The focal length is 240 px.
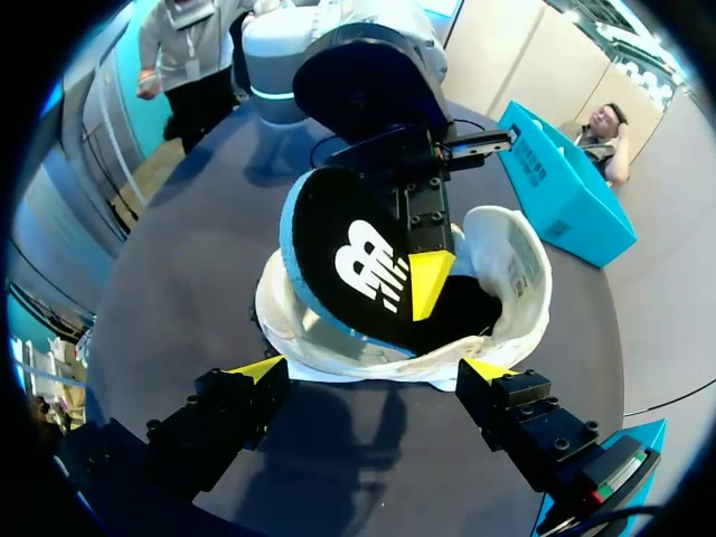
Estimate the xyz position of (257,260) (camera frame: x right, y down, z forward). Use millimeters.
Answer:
(-124, -16, 230)

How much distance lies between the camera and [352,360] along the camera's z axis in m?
0.127

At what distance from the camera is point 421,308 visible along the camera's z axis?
120 mm

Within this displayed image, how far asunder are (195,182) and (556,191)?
0.579 m

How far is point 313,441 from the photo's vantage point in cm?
16.4

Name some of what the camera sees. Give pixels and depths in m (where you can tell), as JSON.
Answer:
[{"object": "insole", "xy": [352, 270]}, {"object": "shoe", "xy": [515, 270], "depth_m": 0.116}]

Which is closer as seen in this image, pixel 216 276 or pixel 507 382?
pixel 507 382

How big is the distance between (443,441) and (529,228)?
0.206 meters

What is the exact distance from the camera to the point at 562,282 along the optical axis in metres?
0.320

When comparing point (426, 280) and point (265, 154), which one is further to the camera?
point (265, 154)

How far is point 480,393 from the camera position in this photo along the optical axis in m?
0.088

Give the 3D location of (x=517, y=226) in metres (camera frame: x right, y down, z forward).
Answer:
(0.072, -0.024, 0.101)

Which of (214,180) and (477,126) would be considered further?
(477,126)

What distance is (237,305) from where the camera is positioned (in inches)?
8.05

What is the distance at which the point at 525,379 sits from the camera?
7.3cm

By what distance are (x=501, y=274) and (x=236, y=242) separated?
0.259m

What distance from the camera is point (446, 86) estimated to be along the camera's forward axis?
1.354m

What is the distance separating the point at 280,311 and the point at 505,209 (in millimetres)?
124
